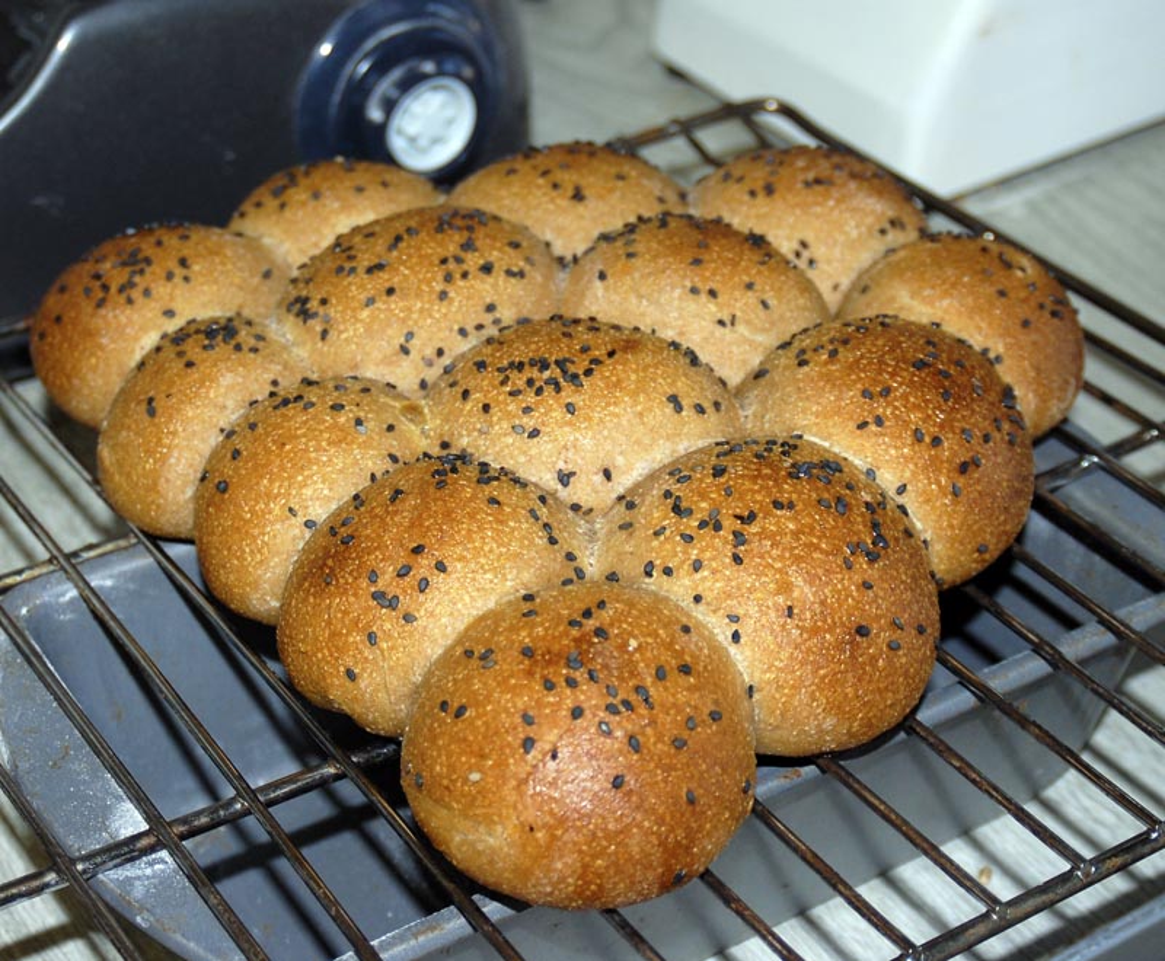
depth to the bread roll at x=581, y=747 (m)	0.417
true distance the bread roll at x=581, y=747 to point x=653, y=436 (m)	0.089
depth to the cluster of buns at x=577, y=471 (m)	0.478
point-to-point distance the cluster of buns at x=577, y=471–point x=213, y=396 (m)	0.087
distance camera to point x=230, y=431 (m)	0.501
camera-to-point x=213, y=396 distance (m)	0.505
